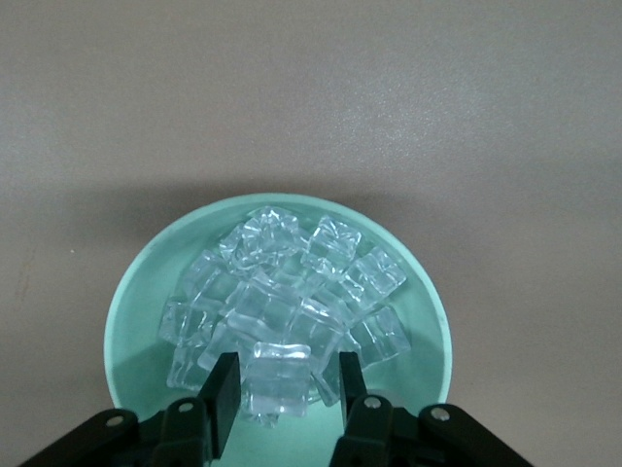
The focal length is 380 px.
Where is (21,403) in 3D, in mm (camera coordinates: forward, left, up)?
(213, 166, -96)

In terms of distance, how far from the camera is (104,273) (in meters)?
0.199

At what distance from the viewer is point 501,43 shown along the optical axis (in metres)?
0.177

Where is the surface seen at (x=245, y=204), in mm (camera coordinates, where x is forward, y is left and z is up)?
(142, 26, 11)

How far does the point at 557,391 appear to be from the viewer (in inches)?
8.16

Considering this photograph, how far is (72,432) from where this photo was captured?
4.04 inches

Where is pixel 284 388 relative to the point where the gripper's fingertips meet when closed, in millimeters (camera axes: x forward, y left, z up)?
(0, 2, -7)

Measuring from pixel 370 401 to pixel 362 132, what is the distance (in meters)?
0.123

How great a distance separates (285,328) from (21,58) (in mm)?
182

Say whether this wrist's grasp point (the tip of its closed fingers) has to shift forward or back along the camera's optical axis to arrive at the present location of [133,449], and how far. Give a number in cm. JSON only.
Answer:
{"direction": "back", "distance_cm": 6.1}

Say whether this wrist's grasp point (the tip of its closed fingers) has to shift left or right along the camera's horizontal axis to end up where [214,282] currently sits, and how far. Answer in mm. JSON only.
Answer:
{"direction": "left", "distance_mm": 35}

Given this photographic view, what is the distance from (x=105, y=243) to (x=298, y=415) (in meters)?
0.131

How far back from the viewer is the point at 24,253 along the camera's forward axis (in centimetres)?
19.8

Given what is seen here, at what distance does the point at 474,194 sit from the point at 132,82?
17.8 centimetres

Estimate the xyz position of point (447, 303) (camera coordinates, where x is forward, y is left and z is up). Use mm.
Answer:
(199, -71, -36)

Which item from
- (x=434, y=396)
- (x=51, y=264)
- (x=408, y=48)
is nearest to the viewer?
(x=434, y=396)

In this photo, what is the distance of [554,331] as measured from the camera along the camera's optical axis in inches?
7.91

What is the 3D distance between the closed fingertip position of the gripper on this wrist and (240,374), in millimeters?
22

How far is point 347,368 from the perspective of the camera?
140 mm

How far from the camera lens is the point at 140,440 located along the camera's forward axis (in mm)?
107

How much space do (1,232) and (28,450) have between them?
0.130 meters

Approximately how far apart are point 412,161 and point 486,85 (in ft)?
0.163

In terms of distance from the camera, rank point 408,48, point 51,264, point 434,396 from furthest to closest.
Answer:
point 51,264 → point 408,48 → point 434,396

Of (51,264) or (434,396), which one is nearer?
(434,396)

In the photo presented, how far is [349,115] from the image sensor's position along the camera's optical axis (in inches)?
7.21

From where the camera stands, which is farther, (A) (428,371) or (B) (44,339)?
(B) (44,339)
